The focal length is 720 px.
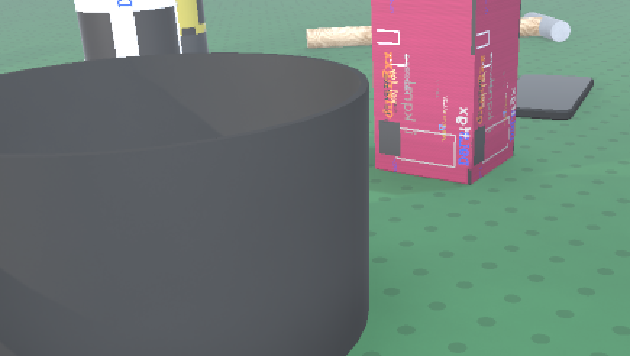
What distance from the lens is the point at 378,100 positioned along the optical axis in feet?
1.51

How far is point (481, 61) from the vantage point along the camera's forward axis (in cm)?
42.1

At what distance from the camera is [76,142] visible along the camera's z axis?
1.149 ft

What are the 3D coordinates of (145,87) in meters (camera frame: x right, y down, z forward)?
(-0.081, -0.043, 0.358)

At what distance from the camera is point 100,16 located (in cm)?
65.0

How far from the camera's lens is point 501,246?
0.35m

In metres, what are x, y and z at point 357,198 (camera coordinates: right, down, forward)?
(0.015, 0.008, 0.257)

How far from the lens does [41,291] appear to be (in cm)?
21.3

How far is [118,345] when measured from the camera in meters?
0.22

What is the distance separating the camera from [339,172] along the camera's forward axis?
0.791 feet

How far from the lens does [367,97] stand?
0.26 m
